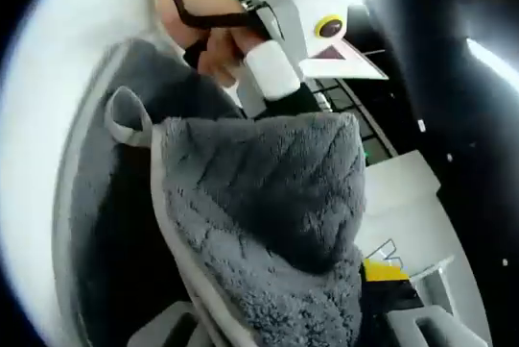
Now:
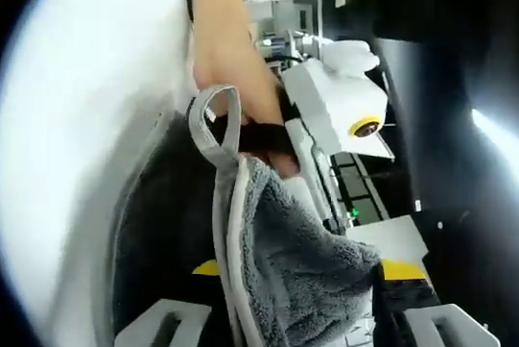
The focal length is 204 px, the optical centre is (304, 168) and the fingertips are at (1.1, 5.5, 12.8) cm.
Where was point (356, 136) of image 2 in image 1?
[322, 36]
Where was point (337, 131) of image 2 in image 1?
[304, 30]
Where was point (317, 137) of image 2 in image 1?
[283, 31]
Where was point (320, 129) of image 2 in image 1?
[287, 21]
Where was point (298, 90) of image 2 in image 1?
out of view
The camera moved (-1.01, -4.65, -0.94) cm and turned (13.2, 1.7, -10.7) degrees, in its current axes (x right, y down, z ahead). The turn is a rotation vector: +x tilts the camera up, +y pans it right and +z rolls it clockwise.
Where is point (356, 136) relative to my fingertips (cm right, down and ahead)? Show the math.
In image 1: (322, 36)
Lens distortion: too large to triangulate
Depth by eye ≈ 16.0 cm
Right of the camera ≈ 4.2 cm
Down from the camera ≈ -2.6 cm
From the fingertips = (right, down, depth) − fingertips = (4.2, -2.6, 16.0) − (1.1, 5.5, 12.8) = (3.1, -8.1, 3.2) cm
Between the fingers? no
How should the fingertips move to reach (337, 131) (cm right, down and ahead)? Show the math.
In image 1: (304, 30)
Lens distortion: too large to triangulate
Depth by eye ≈ 14.8 cm
Right of the camera = (x − centre x) × depth / focal length = (337 − 304) × 14.8 / 204 = 2.4 cm
Down from the camera = (y − centre y) × depth / focal length = (131 − 168) × 14.8 / 204 = -2.7 cm
From the fingertips = (right, down, depth) − fingertips = (2.4, -2.7, 14.8) − (1.1, 5.5, 12.8) = (1.3, -8.2, 2.0) cm
Between the fingers? no
